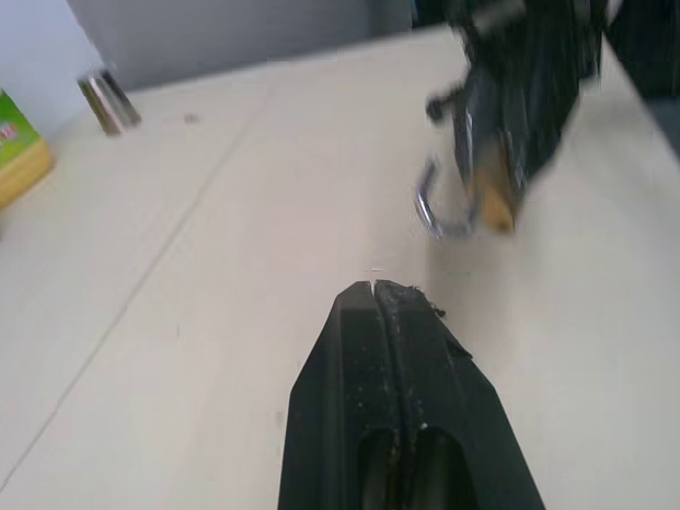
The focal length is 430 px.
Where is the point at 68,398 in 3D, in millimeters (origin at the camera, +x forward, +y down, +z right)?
(274, 94, -176)

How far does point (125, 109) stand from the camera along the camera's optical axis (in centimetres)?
59.6

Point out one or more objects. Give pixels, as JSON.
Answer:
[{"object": "padlock", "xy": [494, 194]}]

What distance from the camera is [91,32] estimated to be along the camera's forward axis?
27.95 inches

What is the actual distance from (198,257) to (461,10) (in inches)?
10.51

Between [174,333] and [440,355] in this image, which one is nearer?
[440,355]

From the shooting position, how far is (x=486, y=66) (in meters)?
0.145

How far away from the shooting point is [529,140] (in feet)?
0.434

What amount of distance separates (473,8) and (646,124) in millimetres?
265

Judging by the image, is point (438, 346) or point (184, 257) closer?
point (438, 346)

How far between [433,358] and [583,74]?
0.131 m

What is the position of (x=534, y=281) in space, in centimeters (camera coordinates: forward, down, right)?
(24.6, 1.5, 11.2)

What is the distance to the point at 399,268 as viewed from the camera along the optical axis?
27.8cm

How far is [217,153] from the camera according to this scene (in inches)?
19.06

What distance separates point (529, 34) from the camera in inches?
5.51

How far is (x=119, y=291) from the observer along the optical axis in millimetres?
341

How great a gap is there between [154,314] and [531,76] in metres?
0.280

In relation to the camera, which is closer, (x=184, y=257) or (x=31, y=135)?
(x=184, y=257)
